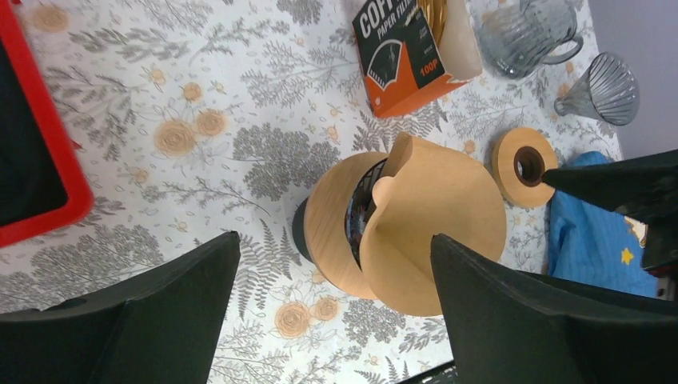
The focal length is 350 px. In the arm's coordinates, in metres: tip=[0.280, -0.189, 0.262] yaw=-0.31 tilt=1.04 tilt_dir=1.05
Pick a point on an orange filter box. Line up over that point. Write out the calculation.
Orange filter box: pixel (415, 70)
Where the gripper would land: (259, 240)
Gap right in the picture ≈ 0.140 m
Gap up in the picture ≈ 0.176 m
Picture right, in the arm's axes = (cos(yaw), sin(yaw)) = (cos(-0.31), sin(-0.31)) = (0.952, -0.305)
Picture up, in the arm's axes = (-sin(yaw), cos(yaw)) = (0.305, 0.952)
Move = gap right × picture right + gap up × picture up = 0.140 × (0.952, -0.305) + 0.176 × (0.305, 0.952) = (0.187, 0.125) m
New position = tip + move = (0.280, -0.189) + (0.187, 0.125) = (0.467, -0.064) m
Length of the move = √(0.187² + 0.125²) = 0.225 m
Lined up before moving (within 0.02 m)? 0.225 ≥ 0.02, so no
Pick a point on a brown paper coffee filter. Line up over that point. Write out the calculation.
Brown paper coffee filter: pixel (439, 198)
Where the gripper would land: (259, 240)
Gap right in the picture ≈ 0.099 m
Gap up in the picture ≈ 0.030 m
Picture right, in the arm's axes = (cos(yaw), sin(yaw)) = (cos(-0.31), sin(-0.31)) = (0.952, -0.305)
Picture up, in the arm's axes = (-sin(yaw), cos(yaw)) = (0.305, 0.952)
Move = gap right × picture right + gap up × picture up = 0.099 × (0.952, -0.305) + 0.030 × (0.305, 0.952) = (0.103, -0.002) m
New position = tip + move = (0.280, -0.189) + (0.103, -0.002) = (0.383, -0.191) m
Length of the move = √(0.103² + (-0.002)²) = 0.103 m
Lined up before moving (within 0.02 m)? 0.103 ≥ 0.02, so no
